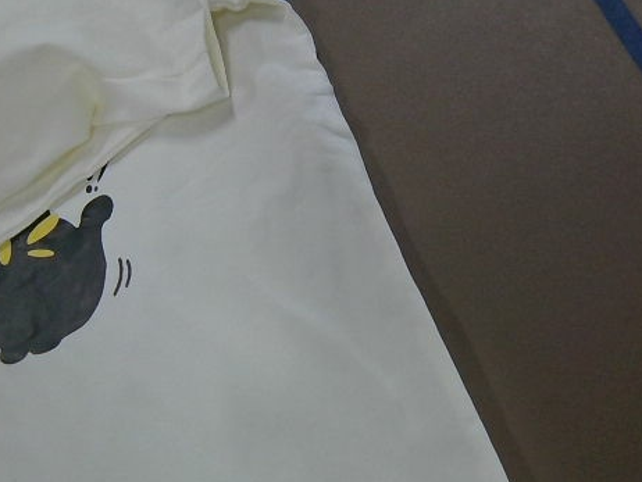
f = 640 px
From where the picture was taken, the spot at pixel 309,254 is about 0.32 m away.
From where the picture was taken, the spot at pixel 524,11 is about 0.30 m away.
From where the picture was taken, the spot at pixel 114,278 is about 0.37 m away.
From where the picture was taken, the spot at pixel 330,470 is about 0.29 m away.
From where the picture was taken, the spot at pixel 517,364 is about 0.27 m away.
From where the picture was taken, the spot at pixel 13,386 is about 0.39 m away.
